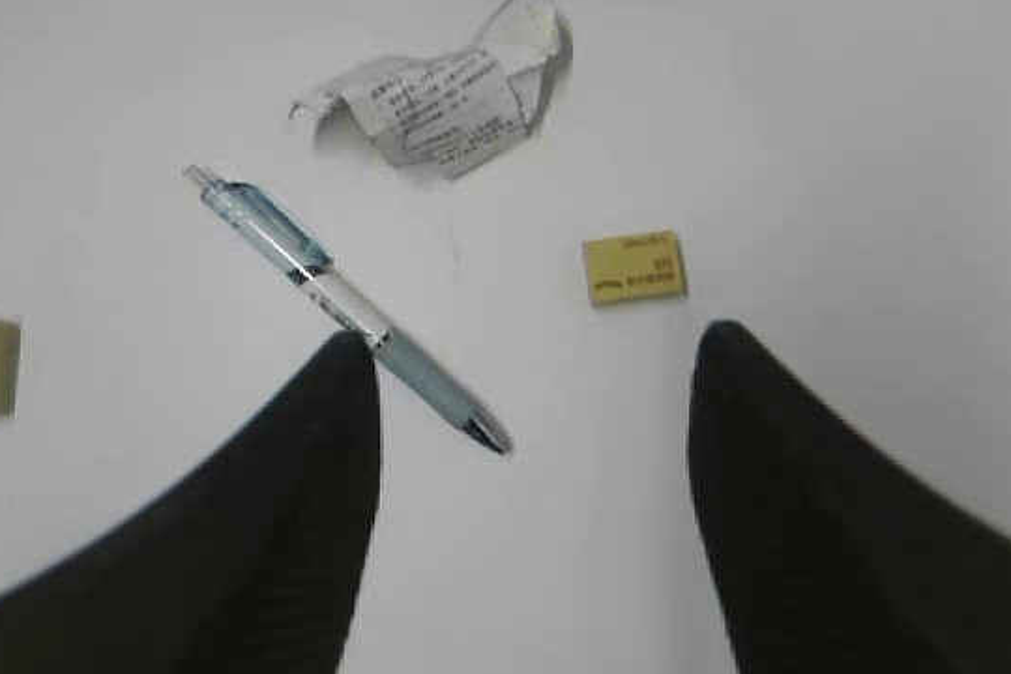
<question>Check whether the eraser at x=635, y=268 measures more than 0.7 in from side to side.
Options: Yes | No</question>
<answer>Yes</answer>
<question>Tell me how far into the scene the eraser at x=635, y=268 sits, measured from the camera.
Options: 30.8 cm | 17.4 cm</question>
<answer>30.8 cm</answer>
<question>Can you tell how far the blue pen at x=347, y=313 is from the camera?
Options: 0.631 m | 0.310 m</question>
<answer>0.310 m</answer>
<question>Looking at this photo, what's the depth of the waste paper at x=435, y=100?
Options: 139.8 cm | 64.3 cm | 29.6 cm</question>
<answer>29.6 cm</answer>
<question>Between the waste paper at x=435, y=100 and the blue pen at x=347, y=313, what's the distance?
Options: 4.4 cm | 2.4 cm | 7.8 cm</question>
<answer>7.8 cm</answer>
